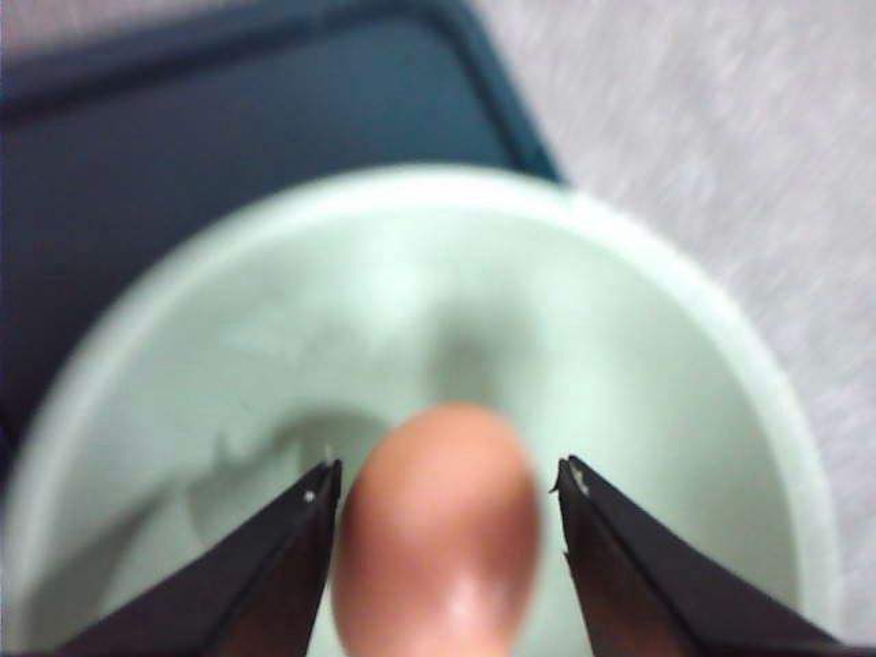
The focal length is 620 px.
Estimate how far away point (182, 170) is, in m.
0.162
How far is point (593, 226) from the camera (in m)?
0.129
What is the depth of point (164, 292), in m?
0.102
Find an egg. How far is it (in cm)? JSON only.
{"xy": [433, 571], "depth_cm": 9.3}
